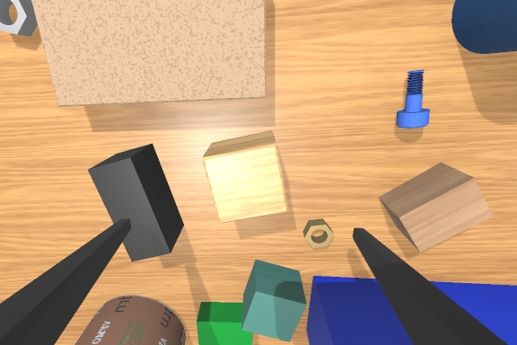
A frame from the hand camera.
In image terms, is the box seen at (152, 33) left of the end effector? Reply YES or NO.
YES

How far are the fingers' ends from the block seen at (139, 200)?
My estimate: 5.9 cm.

I need to line up with the cube seen at (245, 177). How far sideways?
That's 0.2 cm to the right.

how far forward along the gripper's pointing direction is the cube seen at (273, 301) relative to the finger tips
Close to 2.0 cm.

The block seen at (436, 206) — depth?
Estimated at 15.2 cm.

What's the distance between the gripper's fingertips and the bolt?
11.1 cm.

